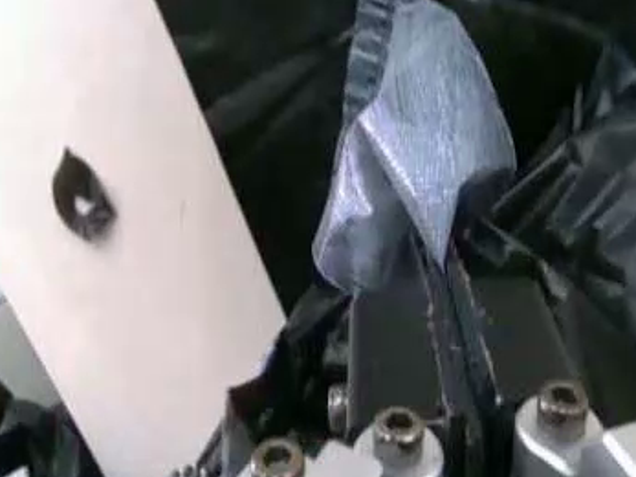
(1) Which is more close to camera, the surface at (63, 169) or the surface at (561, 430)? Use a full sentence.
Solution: In this photo, of the surface at (63, 169) and the surface at (561, 430), the one closer to the camera is the surface at (561, 430).
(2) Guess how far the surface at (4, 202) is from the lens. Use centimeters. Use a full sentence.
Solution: The surface at (4, 202) lies at roughly 66.5 cm from the camera.
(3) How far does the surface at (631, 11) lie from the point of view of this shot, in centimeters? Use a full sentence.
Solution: The surface at (631, 11) is at a depth of 34.8 cm.
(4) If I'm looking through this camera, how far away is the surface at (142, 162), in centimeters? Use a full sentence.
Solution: Along the camera's viewing axis, the surface at (142, 162) is 58.1 cm out.
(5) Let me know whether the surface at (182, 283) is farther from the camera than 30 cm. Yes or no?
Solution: Yes.
